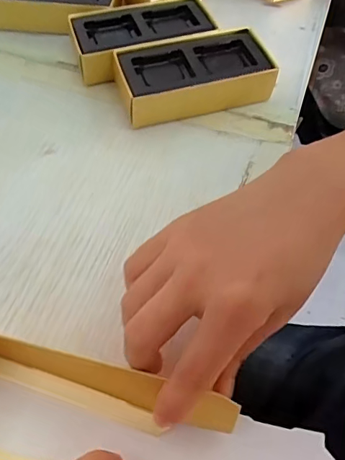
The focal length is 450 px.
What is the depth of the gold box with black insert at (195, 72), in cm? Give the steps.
Endpoints: (120, 93), (273, 61)
Physical size ≈ 12.3 cm
Apparent size = √((273 - 120)² + (93 - 61)²) = 156 px
Distance = focal length · physical size / apparent size = 450 · 12.3 / 156 = 35.5 cm
